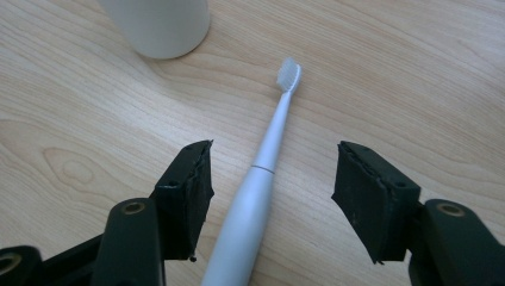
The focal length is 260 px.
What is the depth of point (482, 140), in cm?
17.6
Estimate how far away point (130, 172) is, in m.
0.177
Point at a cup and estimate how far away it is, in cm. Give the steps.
Location: (161, 28)
Edge pixels: (119, 29), (207, 29)
Apparent span = 207 - 119 = 88 px
Real span ≈ 6.2 cm
Distance = focal length × real span / apparent span = 260 × 6.2 / 88 = 18.3 cm
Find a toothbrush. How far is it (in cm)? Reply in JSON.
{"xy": [262, 166], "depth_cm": 16.3}
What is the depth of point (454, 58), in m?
0.196
